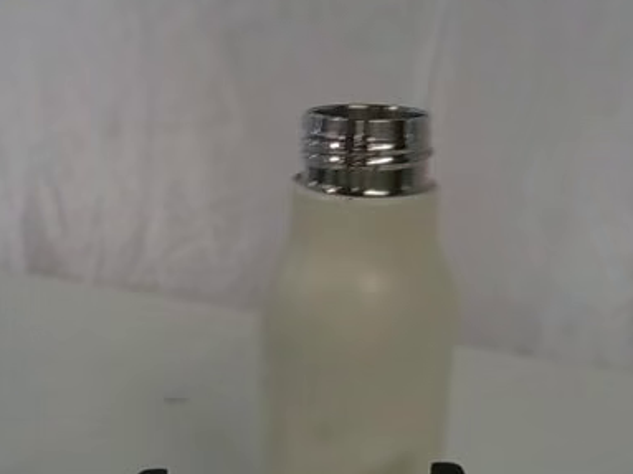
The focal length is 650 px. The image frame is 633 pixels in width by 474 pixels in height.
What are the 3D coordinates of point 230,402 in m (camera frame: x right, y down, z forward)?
(-0.061, 0.117, 0.452)

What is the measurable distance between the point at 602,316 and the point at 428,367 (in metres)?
0.435

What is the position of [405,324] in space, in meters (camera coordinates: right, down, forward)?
(0.026, 0.026, 0.191)

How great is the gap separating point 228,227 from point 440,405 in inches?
18.49

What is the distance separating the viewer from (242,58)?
0.603 m

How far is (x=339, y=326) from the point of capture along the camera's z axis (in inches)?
7.54

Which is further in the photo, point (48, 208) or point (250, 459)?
point (48, 208)

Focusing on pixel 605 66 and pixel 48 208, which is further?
pixel 48 208

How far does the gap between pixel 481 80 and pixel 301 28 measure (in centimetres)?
16.0

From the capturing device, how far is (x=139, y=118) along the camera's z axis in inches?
25.72

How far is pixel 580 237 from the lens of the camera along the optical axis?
0.561 meters

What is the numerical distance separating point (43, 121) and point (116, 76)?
0.355ft

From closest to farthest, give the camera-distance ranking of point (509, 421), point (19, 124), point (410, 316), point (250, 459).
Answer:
point (410, 316)
point (250, 459)
point (509, 421)
point (19, 124)

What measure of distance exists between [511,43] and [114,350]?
0.403 metres

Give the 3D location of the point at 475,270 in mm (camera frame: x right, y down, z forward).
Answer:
(142, 30, 594)

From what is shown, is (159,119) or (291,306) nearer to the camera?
(291,306)

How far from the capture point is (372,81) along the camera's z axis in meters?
0.570

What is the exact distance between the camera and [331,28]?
0.569 metres

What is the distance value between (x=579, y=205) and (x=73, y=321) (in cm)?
44.8

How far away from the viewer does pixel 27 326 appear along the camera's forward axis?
0.562 metres

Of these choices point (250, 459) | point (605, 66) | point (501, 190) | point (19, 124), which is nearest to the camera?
point (250, 459)

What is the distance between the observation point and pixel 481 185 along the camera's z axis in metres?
0.570

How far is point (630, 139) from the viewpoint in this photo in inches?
20.85
